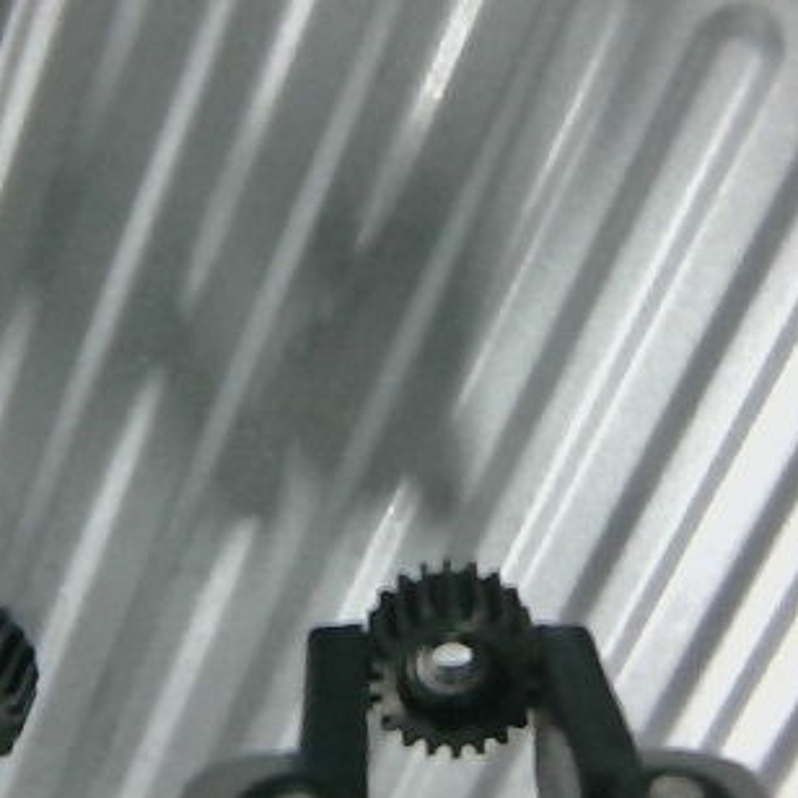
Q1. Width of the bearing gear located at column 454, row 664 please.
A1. 2.0 cm

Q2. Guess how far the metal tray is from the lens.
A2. 16.2 cm

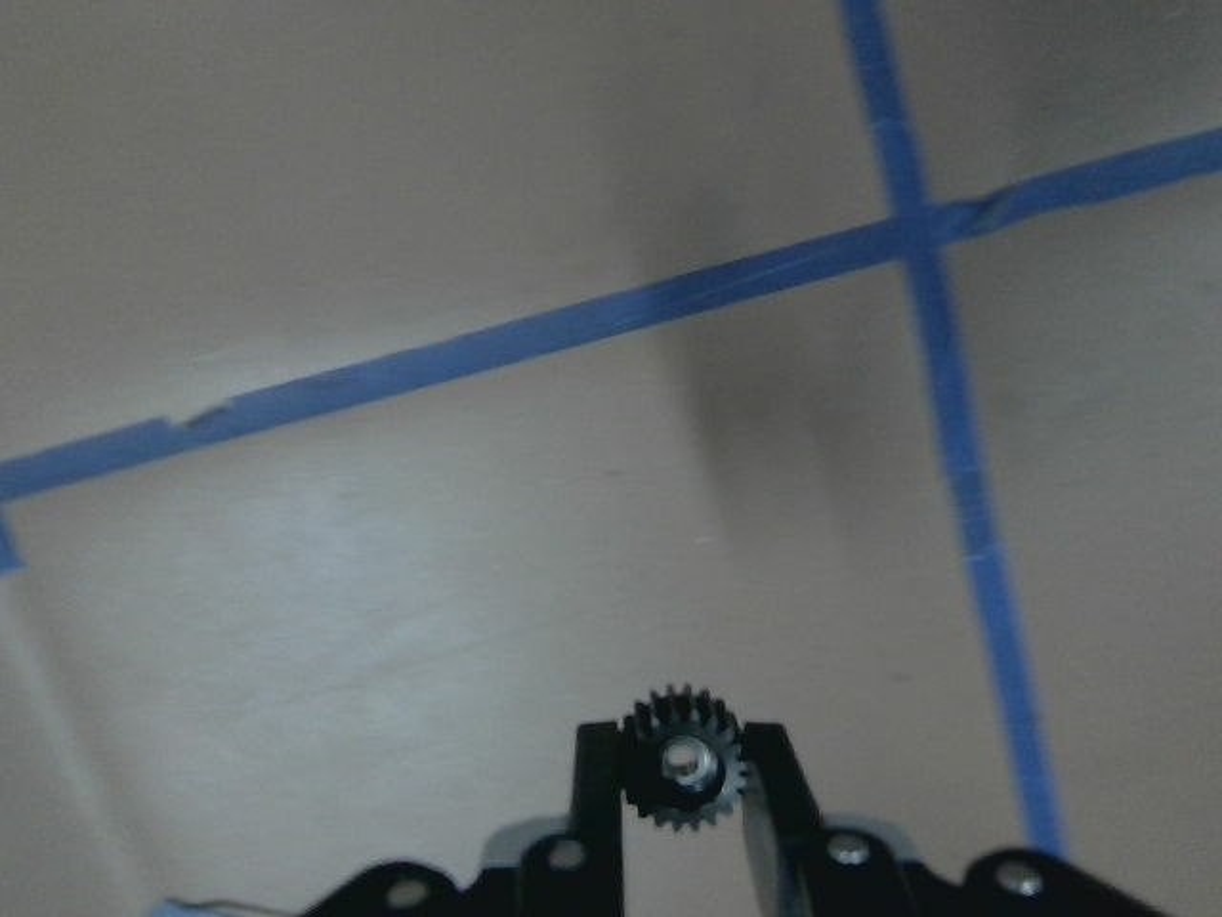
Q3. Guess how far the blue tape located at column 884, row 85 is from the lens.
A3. 20.9 cm

